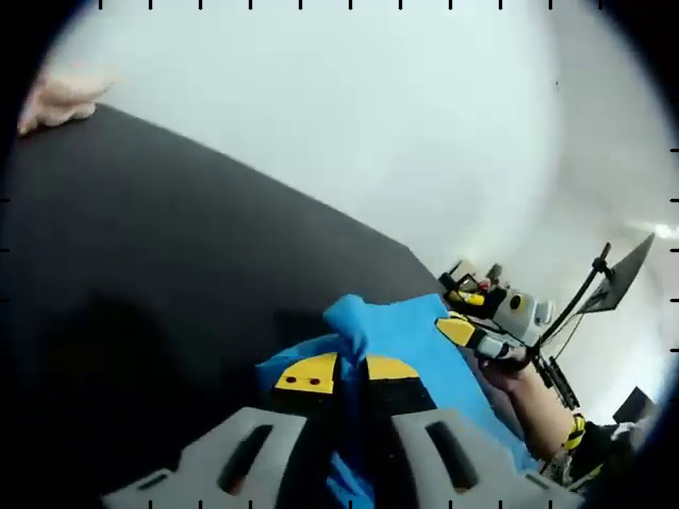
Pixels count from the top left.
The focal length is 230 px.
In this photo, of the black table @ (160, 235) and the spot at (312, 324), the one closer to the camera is the black table @ (160, 235).
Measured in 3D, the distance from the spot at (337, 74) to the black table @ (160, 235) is 448 mm.
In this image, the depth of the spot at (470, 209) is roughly 930 mm.
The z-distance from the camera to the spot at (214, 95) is 290 mm.
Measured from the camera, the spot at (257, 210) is 278 mm away.
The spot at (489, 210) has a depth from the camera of 1040 mm.
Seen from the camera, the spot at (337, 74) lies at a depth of 359 mm.
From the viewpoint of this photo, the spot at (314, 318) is 189 mm away.
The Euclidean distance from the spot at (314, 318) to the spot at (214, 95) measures 427 mm.
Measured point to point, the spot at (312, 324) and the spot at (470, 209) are 1016 mm apart.
